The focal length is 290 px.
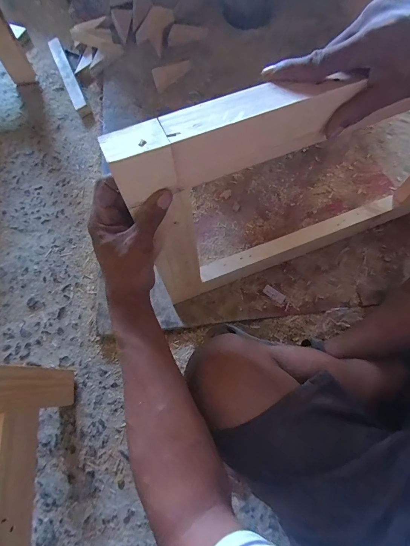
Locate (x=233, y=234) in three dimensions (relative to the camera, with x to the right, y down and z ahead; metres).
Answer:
(0.067, -0.090, 0.683)

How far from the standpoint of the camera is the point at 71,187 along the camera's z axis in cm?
75.2

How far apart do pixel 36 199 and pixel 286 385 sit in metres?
0.725

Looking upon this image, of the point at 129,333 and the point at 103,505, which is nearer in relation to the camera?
the point at 129,333

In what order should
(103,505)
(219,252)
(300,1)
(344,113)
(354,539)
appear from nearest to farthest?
(344,113) < (354,539) < (103,505) < (219,252) < (300,1)

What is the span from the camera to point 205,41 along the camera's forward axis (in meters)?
0.897

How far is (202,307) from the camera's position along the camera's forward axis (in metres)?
0.614

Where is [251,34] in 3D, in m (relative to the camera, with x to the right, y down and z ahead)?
(0.152, -0.777, 0.948)

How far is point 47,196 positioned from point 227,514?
75.9 cm

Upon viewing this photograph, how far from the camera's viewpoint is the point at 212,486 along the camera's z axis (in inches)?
10.93

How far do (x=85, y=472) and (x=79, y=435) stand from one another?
6.1 cm

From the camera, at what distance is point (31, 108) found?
859 mm

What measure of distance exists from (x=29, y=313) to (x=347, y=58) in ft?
2.251

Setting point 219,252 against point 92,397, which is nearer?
point 92,397

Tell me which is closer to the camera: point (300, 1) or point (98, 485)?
point (98, 485)

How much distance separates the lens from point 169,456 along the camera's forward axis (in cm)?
27.4

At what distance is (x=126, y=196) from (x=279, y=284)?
0.436m

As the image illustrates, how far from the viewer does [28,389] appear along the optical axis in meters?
0.457

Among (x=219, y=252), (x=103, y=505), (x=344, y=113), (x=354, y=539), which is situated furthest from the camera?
(x=219, y=252)

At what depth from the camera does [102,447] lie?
1.738 feet

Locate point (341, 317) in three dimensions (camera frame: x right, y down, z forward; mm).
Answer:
(283, 92, 603)

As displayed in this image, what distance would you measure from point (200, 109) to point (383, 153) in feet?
2.250

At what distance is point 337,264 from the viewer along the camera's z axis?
65.4 centimetres
